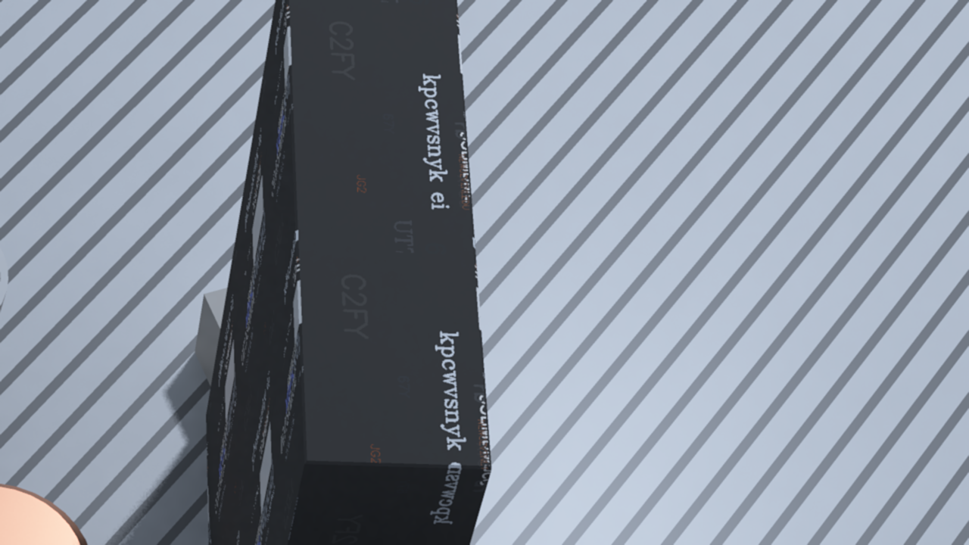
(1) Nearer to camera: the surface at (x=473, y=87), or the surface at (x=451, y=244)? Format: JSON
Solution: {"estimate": "surface at (x=451, y=244)"}
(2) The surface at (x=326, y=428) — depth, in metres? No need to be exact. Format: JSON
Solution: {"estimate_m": 1.2}
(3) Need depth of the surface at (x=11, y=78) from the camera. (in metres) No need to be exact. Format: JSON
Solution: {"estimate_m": 1.6}
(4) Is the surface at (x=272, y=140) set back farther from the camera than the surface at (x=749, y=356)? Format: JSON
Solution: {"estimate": false}
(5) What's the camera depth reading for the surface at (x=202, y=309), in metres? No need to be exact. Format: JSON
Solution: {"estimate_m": 1.5}
